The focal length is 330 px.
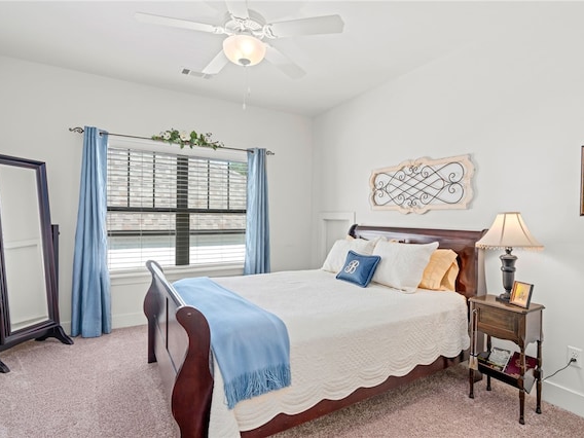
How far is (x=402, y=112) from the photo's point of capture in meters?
3.57

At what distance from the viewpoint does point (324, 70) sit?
11.4ft

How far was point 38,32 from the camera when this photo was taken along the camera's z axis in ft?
9.46

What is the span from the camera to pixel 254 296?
2522mm

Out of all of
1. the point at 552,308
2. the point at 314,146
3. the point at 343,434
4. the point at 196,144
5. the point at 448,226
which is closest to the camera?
the point at 343,434

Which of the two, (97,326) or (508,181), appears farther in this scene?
(97,326)

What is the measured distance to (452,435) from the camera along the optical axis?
6.45 ft

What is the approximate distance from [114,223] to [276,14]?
290 cm

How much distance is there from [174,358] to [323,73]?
9.93 ft

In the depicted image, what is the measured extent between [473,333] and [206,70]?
115 inches

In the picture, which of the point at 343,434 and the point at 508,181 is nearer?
the point at 343,434

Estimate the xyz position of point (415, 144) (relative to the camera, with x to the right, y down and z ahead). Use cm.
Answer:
(130, -78, 343)

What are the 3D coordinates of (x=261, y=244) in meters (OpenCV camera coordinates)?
(-0.41, 0.35, 4.56)

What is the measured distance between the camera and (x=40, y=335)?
325cm

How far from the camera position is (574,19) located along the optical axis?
2.27 meters

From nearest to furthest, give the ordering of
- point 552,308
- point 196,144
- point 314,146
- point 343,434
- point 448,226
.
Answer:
point 343,434 < point 552,308 < point 448,226 < point 196,144 < point 314,146

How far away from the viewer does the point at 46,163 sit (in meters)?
3.56

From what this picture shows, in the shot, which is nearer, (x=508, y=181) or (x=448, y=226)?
(x=508, y=181)

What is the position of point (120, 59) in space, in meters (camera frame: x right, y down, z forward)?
(-1.70, -1.59, 3.33)

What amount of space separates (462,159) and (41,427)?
145 inches

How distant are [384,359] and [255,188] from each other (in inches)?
116

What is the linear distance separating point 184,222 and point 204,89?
168 centimetres

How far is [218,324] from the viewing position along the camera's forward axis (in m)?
1.78
